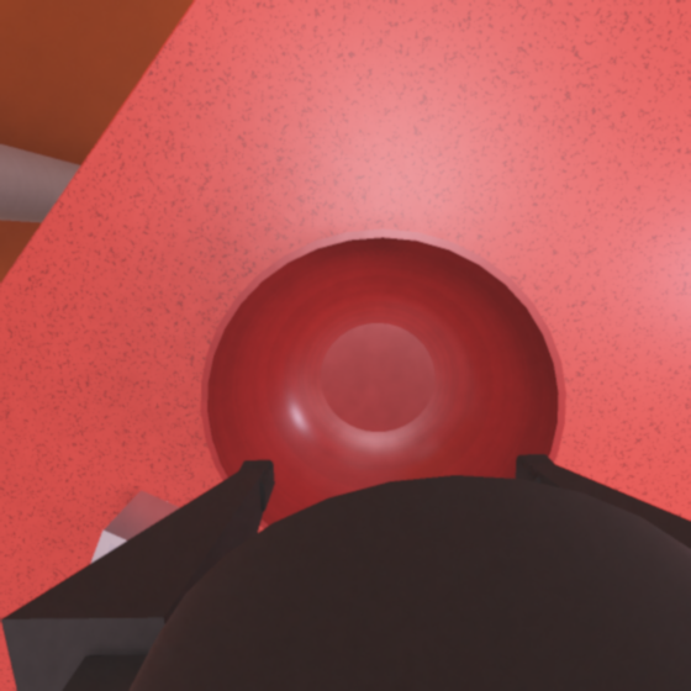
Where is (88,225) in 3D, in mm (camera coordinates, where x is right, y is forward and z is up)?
(-137, 226, 64)

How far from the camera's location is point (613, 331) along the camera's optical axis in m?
0.221

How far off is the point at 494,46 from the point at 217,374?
0.195 meters

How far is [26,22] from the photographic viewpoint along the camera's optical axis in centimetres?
48.5

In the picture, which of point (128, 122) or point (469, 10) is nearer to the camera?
point (469, 10)

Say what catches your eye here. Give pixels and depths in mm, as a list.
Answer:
- bowl (379, 369): 230 mm

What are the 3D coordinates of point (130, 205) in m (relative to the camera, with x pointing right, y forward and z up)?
(-0.112, 0.222, 0.073)

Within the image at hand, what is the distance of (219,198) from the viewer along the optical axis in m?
0.218

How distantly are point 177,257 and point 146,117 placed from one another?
0.225 ft

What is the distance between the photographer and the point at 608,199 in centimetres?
20.7

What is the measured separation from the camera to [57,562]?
27.9 cm

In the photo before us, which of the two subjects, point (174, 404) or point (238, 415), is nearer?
point (238, 415)

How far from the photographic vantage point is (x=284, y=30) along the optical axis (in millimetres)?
199

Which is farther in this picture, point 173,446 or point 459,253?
point 173,446

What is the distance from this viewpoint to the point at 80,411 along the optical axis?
25.2 cm

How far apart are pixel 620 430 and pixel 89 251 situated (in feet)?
0.998

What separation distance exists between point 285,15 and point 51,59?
0.533m

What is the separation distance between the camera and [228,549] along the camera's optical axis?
86 mm
